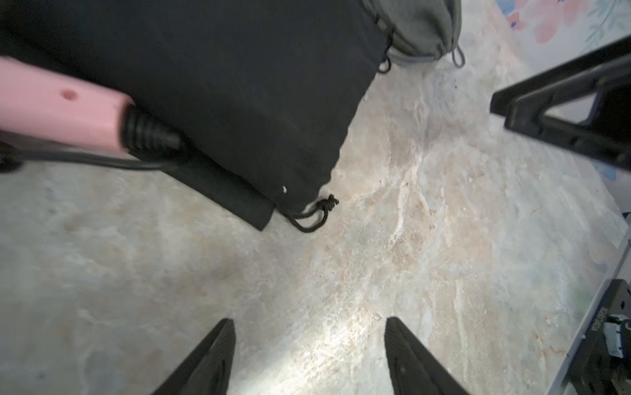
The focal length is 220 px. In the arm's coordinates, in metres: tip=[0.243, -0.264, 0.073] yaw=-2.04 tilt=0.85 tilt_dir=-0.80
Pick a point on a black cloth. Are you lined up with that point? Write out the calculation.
Black cloth: at (255, 74)
Spot straight below the gripper: (279, 309)
Offset right in the image: about -0.032 m
Offset up in the image: about 0.126 m
Image right, in the arm's axes = (cos(yaw), sin(yaw)) = (cos(-2.04), sin(-2.04)) = (-0.452, -0.892)
Image up, in the arm's axes = (-sin(yaw), cos(yaw)) = (0.892, -0.452)
Move = offset right * image right + offset up * image up = -0.032 * (-0.452, -0.892) + 0.126 * (0.892, -0.452) = (0.127, -0.028) m
Target = tip + move = (0.243, -0.264) + (0.127, -0.028) = (0.370, -0.292) m
Distance to move = sqrt(0.127^2 + (-0.028)^2) = 0.130 m
Lined up (within 0.02 m)? 0.130 >= 0.02, so no
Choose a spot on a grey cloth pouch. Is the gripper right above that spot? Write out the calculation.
Grey cloth pouch: at (421, 25)
Spot straight below the gripper: (279, 309)
Offset right in the image: about 0.140 m
Offset up in the image: about 0.266 m
Image right, in the arm's axes = (cos(yaw), sin(yaw)) = (cos(-2.04), sin(-2.04)) = (-0.452, -0.892)
Image up, in the arm's axes = (-sin(yaw), cos(yaw)) = (0.892, -0.452)
Move = offset right * image right + offset up * image up = 0.140 * (-0.452, -0.892) + 0.266 * (0.892, -0.452) = (0.174, -0.245) m
Target = tip + move = (0.243, -0.264) + (0.174, -0.245) = (0.417, -0.509) m
Distance to move = sqrt(0.174^2 + (-0.245)^2) = 0.301 m
Lined up (within 0.02 m)? 0.301 >= 0.02, so no
